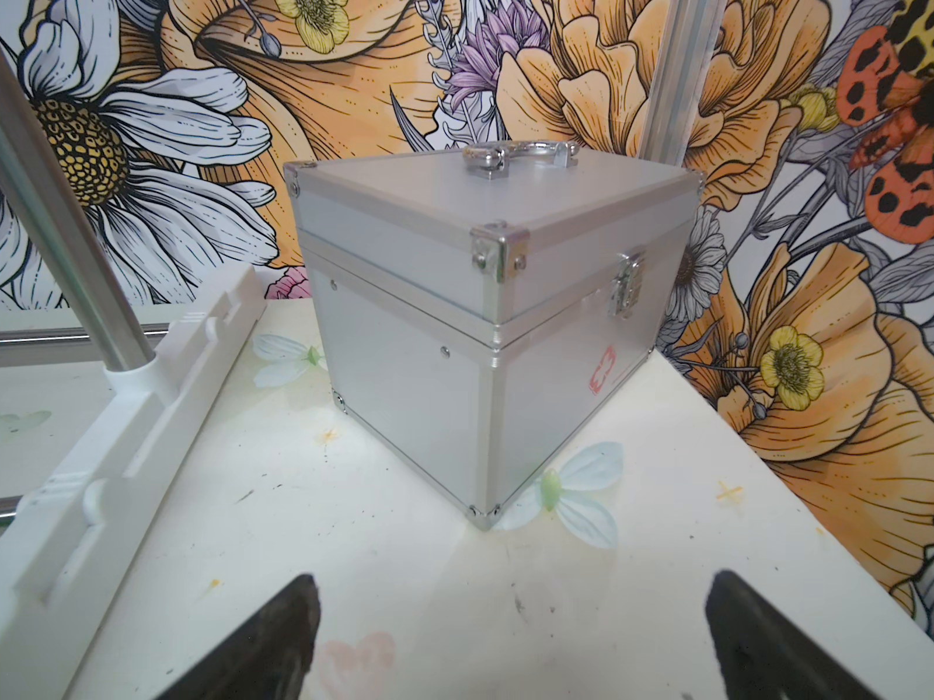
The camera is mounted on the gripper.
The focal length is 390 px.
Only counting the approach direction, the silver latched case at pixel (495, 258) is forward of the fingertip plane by 86 millimetres.
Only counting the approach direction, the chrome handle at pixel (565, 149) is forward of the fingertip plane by 244 millimetres.
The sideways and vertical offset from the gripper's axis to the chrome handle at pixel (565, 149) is 33 millimetres to the right and 92 millimetres up.
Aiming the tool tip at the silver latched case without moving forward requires 9 millimetres to the left and 55 millimetres up.
